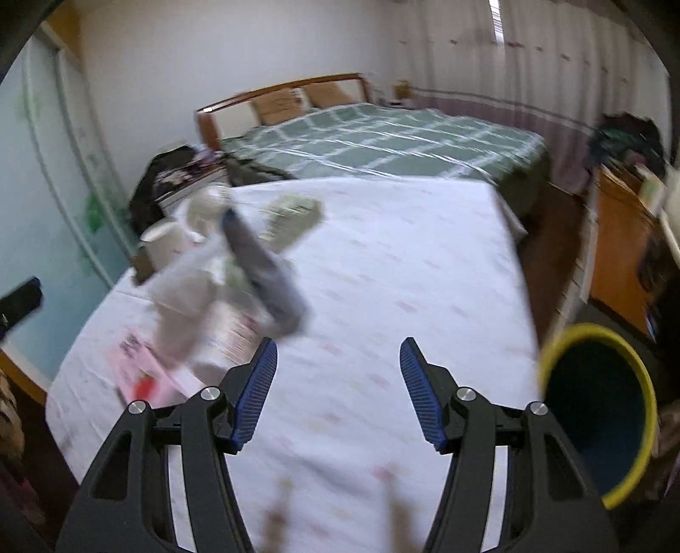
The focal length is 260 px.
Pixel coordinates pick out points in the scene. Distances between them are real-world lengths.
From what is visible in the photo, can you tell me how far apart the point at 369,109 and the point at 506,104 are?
1.464 meters

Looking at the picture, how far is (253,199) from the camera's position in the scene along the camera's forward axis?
0.444 metres

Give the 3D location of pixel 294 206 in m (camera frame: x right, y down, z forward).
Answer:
(-0.059, -0.100, 0.351)

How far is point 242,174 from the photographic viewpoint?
1.586 m

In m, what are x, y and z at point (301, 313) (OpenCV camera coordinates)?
(-0.033, 0.033, 0.244)

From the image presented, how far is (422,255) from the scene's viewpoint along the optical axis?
0.917 feet

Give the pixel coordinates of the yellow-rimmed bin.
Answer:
[586,329]

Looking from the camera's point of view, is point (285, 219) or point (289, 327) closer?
point (289, 327)

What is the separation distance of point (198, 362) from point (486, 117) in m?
3.123

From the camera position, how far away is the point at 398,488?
0.402ft

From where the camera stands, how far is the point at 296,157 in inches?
49.79

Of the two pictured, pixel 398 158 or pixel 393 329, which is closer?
pixel 393 329

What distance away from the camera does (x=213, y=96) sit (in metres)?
1.707

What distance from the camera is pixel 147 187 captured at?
1539 millimetres

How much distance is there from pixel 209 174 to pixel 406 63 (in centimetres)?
270.0

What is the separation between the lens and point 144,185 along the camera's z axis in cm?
154.0

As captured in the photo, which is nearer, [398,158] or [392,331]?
[392,331]

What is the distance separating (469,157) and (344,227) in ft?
2.978
